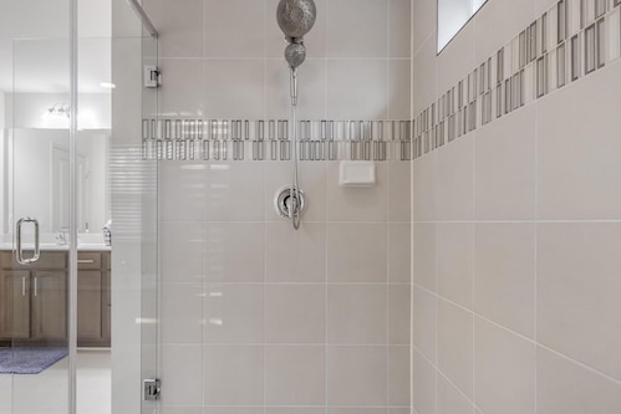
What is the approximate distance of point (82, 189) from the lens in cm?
149

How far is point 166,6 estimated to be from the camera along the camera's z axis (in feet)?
6.72

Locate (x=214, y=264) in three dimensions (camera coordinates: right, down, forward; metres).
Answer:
(-0.47, 0.28, 2.03)

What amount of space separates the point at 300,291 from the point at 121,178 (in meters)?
0.98

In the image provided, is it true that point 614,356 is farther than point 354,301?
No

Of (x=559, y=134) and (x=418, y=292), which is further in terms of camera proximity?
(x=418, y=292)

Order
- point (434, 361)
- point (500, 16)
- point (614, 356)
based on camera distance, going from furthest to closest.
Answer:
point (434, 361), point (500, 16), point (614, 356)

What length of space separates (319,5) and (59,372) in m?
1.93

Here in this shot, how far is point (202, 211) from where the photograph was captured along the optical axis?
204 cm

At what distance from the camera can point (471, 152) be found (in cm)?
148

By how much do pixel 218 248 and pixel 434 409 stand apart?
47.1 inches

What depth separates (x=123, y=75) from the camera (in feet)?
6.14

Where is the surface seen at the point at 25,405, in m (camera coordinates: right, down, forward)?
(-0.87, 0.61, 1.23)

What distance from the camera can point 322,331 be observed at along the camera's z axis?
2061 mm

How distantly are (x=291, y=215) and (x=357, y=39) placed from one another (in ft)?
3.05

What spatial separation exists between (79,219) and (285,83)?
1144mm

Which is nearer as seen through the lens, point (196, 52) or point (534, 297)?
point (534, 297)

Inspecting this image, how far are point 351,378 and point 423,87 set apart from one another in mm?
1422

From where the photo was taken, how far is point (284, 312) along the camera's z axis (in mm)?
2052

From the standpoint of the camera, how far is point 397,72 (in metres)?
2.14

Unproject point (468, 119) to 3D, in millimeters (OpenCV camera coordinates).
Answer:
(545, -301, 1511)

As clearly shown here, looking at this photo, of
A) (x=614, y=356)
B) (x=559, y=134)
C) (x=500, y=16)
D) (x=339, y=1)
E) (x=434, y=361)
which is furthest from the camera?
(x=339, y=1)

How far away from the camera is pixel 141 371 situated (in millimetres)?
1928
